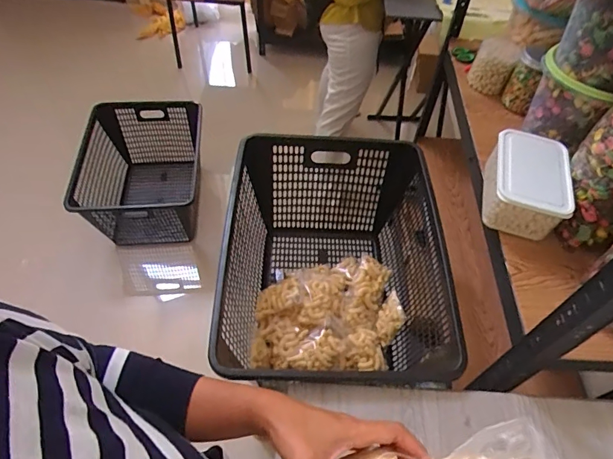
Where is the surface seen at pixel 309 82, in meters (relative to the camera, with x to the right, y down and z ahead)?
(0.022, -0.924, 2.664)

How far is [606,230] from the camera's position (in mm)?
715

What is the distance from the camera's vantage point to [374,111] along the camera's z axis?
85.04 inches

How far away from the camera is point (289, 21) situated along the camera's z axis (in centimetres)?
230.3

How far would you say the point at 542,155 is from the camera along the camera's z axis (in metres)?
0.754

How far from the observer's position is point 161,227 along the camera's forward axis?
1.601 m

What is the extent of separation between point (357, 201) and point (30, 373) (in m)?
0.958

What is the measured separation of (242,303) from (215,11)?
199.7cm

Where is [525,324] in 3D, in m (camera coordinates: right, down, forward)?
(0.352, 0.152, 0.668)

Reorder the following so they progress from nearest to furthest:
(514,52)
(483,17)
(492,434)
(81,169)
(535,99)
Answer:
(492,434), (535,99), (514,52), (483,17), (81,169)

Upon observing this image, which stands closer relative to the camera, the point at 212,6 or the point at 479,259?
the point at 479,259

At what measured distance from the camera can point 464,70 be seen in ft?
3.442

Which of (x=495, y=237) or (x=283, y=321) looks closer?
(x=495, y=237)

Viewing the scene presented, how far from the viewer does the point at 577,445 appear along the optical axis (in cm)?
65.1

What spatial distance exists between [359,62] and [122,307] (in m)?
1.416

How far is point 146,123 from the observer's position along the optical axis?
1784mm

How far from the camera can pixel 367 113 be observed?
2187 millimetres

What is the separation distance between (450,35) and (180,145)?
4.026 ft

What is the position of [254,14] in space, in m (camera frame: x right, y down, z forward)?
(-0.290, -1.204, 2.385)

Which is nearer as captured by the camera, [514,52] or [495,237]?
[495,237]

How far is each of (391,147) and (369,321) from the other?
0.424m

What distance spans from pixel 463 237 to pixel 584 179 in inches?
20.98

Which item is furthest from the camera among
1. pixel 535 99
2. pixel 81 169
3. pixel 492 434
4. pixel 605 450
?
pixel 81 169
